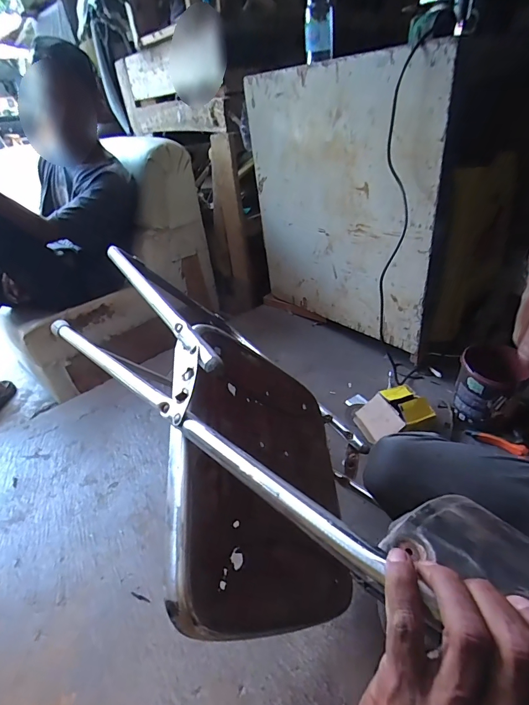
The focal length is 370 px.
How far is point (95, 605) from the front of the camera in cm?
63.2

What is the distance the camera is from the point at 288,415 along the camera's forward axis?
64.3cm

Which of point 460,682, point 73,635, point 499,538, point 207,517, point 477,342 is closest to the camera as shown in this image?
point 460,682

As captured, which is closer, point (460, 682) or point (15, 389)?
point (460, 682)

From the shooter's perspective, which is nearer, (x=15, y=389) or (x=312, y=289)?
(x=312, y=289)

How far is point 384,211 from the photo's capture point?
86.9 centimetres

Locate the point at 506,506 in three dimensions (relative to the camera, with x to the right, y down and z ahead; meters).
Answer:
(0.289, 0.184, 0.447)

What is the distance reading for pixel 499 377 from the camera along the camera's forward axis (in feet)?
2.458

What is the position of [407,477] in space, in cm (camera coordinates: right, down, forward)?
(18.8, 16.5, 49.3)

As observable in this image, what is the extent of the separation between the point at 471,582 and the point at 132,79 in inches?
70.68

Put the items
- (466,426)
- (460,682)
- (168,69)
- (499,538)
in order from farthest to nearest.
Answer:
(168,69) > (466,426) > (499,538) > (460,682)

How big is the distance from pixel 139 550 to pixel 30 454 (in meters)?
0.417

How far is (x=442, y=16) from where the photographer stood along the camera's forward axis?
2.442 ft

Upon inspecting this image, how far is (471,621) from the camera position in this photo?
7.39 inches

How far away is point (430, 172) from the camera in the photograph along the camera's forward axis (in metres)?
0.763

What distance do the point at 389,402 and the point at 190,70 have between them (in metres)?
1.151

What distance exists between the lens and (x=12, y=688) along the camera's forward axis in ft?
1.815

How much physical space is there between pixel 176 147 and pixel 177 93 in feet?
0.920

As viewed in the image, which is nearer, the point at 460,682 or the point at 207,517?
the point at 460,682

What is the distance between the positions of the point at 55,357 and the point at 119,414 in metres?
0.347

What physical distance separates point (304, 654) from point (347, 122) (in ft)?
3.296

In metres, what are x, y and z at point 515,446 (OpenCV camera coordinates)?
(0.525, 0.197, 0.784)

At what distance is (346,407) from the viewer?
36.87 inches
